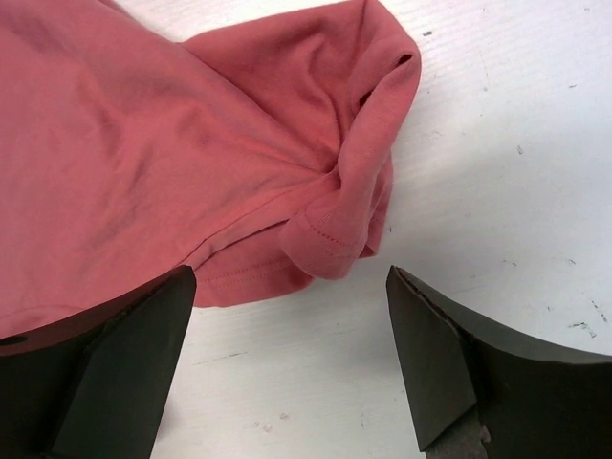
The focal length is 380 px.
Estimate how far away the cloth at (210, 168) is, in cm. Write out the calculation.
Physical size ≈ 14.8 cm
Opposite edges: (210, 32), (210, 305)
Size in pixels = 305 - 32 = 273 px
Depth = focal length · physical size / size in pixels = 380 · 14.8 / 273 = 20.6 cm
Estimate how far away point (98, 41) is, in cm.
18.5
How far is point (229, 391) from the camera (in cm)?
24.1
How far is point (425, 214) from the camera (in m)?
0.20
